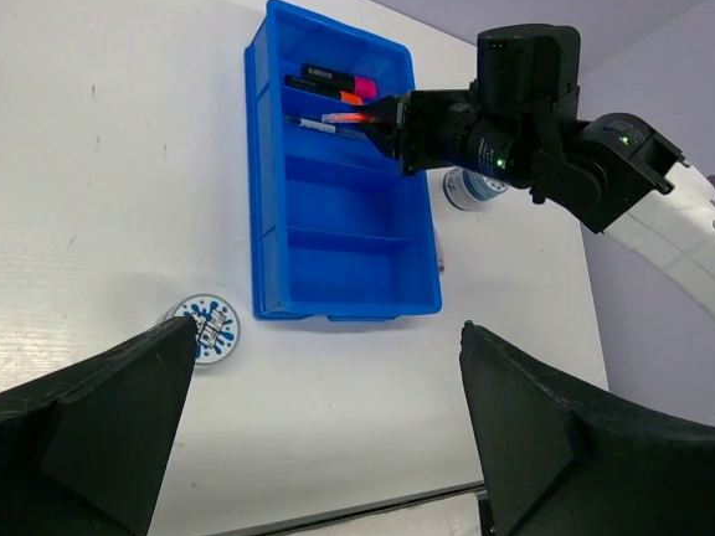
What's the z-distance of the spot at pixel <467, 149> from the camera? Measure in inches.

I'd say 16.6in.

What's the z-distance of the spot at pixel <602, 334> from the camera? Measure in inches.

I'd say 35.1in.

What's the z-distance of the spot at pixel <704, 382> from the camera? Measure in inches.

I'd say 29.7in.

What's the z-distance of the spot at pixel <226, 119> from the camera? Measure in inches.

I'd say 21.8in.

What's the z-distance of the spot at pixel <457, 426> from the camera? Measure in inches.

I'd say 24.8in.

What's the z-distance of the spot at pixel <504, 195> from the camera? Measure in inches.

I'd say 31.4in.

